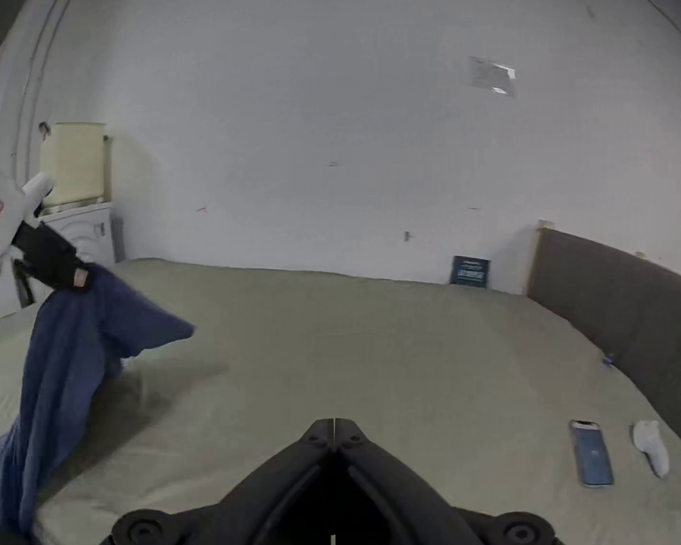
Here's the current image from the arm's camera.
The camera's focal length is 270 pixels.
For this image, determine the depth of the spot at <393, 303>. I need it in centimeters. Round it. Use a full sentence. Relative to the camera, the spot at <393, 303> sits at a depth of 85 cm.
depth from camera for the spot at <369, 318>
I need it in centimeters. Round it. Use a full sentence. The spot at <369, 318> is at a depth of 73 cm.
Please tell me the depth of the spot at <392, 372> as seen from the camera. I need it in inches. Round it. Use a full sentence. The depth of the spot at <392, 372> is 20 in.
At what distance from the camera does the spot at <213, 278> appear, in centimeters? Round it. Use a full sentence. In this image, the depth of the spot at <213, 278> is roughly 102 cm.
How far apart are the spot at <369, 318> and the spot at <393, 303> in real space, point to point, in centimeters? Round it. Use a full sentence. Measured point to point, the spot at <369, 318> and the spot at <393, 303> are 15 cm apart.
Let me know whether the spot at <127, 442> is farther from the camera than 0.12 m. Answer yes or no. Yes
